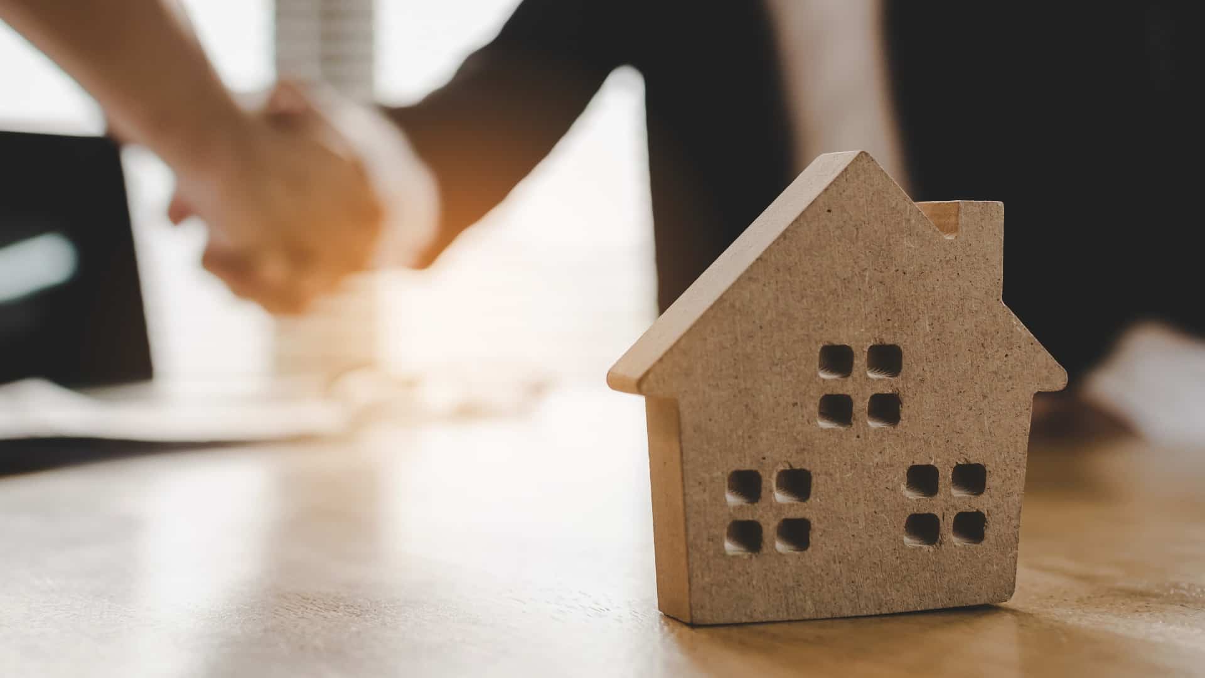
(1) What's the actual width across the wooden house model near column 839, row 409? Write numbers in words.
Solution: ten centimetres
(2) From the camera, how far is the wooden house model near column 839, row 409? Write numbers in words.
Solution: thirty-six centimetres
